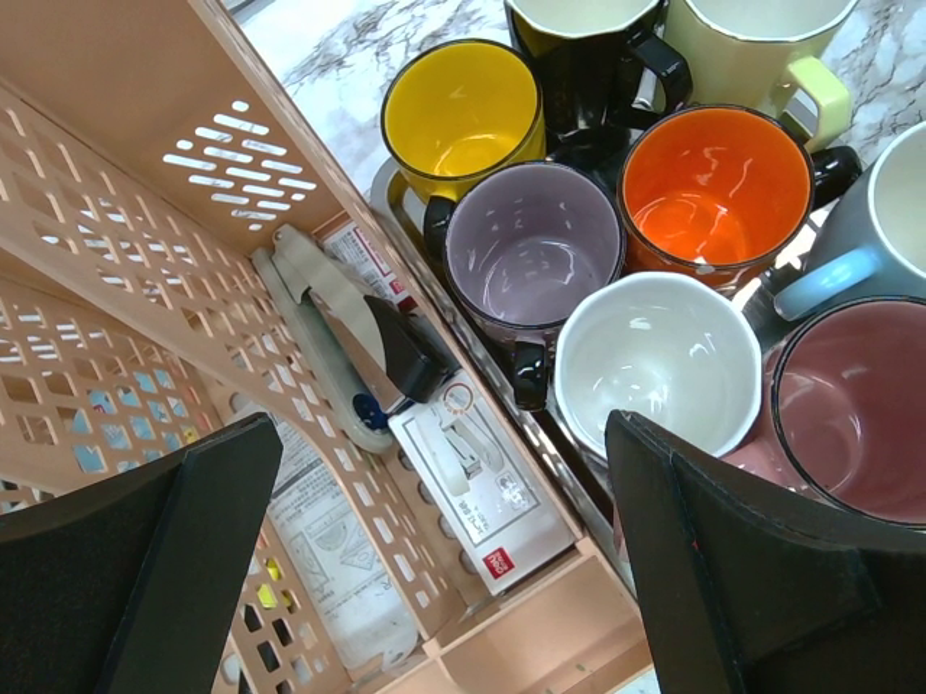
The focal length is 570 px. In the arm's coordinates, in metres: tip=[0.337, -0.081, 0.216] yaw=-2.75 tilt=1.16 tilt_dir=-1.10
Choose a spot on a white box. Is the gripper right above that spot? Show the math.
White box: at (507, 521)
Where the gripper would land: (509, 471)
Offset right in the image ≈ -0.002 m
Offset up in the image ≈ -0.025 m
Image right, in the arm's axes = (cos(yaw), sin(yaw)) = (cos(-2.75), sin(-2.75)) = (-0.924, -0.382)
Image up, in the arm's axes = (-sin(yaw), cos(yaw)) = (0.382, -0.924)
Move = offset right × image right + offset up × image up = -0.002 × (-0.924, -0.382) + (-0.025) × (0.382, -0.924) = (-0.008, 0.024) m
Target = tip + move = (0.337, -0.081) + (-0.008, 0.024) = (0.329, -0.057) m
Length of the move = √((-0.008)² + 0.024²) = 0.025 m
Lined up (within 0.02 m)? 0.025 ≥ 0.02, so no
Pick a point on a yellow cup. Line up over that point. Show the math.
Yellow cup: at (460, 107)
Where the gripper would land: (509, 471)
Offset right in the image ≈ -0.023 m
Offset up in the image ≈ 0.223 m
Image right, in the arm's axes = (cos(yaw), sin(yaw)) = (cos(-2.75), sin(-2.75)) = (-0.924, -0.382)
Image up, in the arm's axes = (-sin(yaw), cos(yaw)) = (0.382, -0.924)
Move = offset right × image right + offset up × image up = -0.023 × (-0.924, -0.382) + 0.223 × (0.382, -0.924) = (0.106, -0.197) m
Target = tip + move = (0.337, -0.081) + (0.106, -0.197) = (0.443, -0.278) m
Length of the move = √(0.106² + (-0.197)²) = 0.224 m
Lined up to begin with (within 0.02 m)? 0.224 ≥ 0.02, so no
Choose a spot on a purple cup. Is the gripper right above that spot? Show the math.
Purple cup: at (536, 242)
Where the gripper would land: (509, 471)
Offset right in the image ≈ 0.018 m
Offset up in the image ≈ 0.142 m
Image right, in the arm's axes = (cos(yaw), sin(yaw)) = (cos(-2.75), sin(-2.75)) = (-0.924, -0.382)
Image up, in the arm's axes = (-sin(yaw), cos(yaw)) = (0.382, -0.924)
Move = offset right × image right + offset up × image up = 0.018 × (-0.924, -0.382) + 0.142 × (0.382, -0.924) = (0.038, -0.138) m
Target = tip + move = (0.337, -0.081) + (0.038, -0.138) = (0.375, -0.219) m
Length of the move = √(0.038² + (-0.138)²) = 0.143 m
Lined up (within 0.02 m)? 0.143 ≥ 0.02, so no
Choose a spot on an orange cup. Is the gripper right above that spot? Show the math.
Orange cup: at (718, 187)
Where the gripper would land: (509, 471)
Offset right in the image ≈ 0.124 m
Offset up in the image ≈ 0.157 m
Image right, in the arm's axes = (cos(yaw), sin(yaw)) = (cos(-2.75), sin(-2.75)) = (-0.924, -0.382)
Image up, in the arm's axes = (-sin(yaw), cos(yaw)) = (0.382, -0.924)
Move = offset right × image right + offset up × image up = 0.124 × (-0.924, -0.382) + 0.157 × (0.382, -0.924) = (-0.055, -0.192) m
Target = tip + move = (0.337, -0.081) + (-0.055, -0.192) = (0.282, -0.273) m
Length of the move = √((-0.055)² + (-0.192)²) = 0.200 m
Lined up (within 0.02 m)? 0.200 ≥ 0.02, so no
